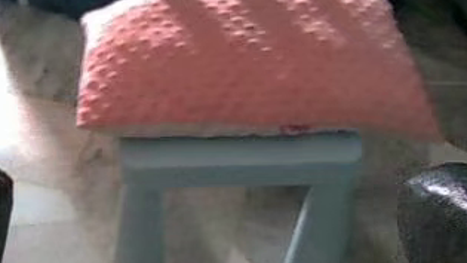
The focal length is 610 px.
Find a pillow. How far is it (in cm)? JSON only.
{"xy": [264, 60], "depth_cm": 67.7}
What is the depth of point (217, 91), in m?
0.660
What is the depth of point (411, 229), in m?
0.100
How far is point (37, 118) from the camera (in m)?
1.107
